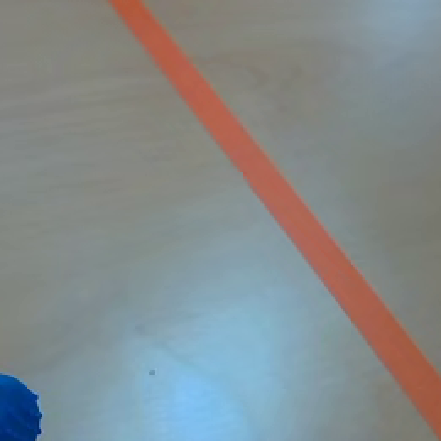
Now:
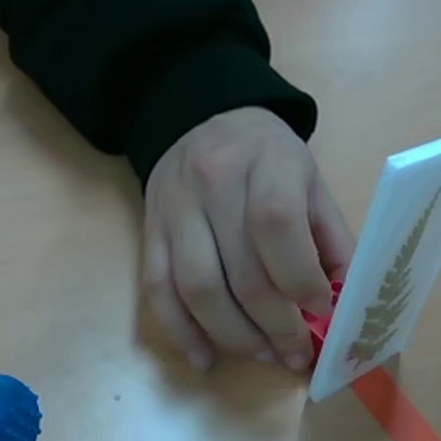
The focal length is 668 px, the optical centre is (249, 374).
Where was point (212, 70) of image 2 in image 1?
moved
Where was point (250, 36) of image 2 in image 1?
moved
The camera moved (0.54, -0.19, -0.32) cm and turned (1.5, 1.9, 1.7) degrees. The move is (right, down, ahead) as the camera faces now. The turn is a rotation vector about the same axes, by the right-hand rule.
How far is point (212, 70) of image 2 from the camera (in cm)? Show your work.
Same point in image 1: it moved, so can't triangulate
Depth by eye: about 29.7 cm
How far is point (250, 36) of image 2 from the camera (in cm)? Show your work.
Same point in image 1: it moved, so can't triangulate
Depth by eye: about 31.6 cm
